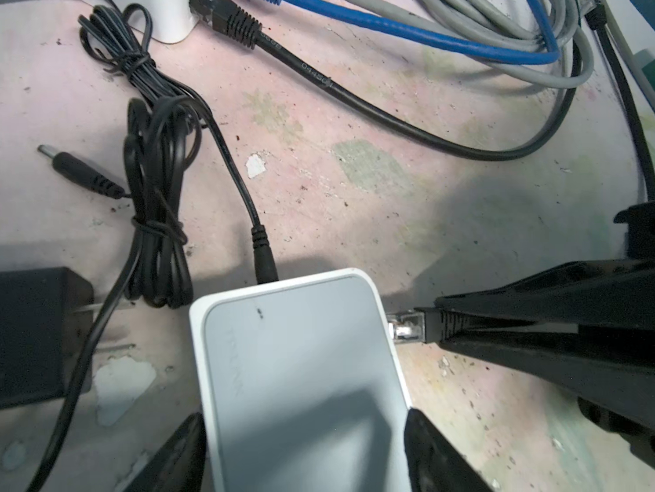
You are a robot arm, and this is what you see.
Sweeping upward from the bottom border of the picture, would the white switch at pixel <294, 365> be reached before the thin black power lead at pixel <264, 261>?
yes
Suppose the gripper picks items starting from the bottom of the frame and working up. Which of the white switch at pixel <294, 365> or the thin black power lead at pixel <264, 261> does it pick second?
the thin black power lead
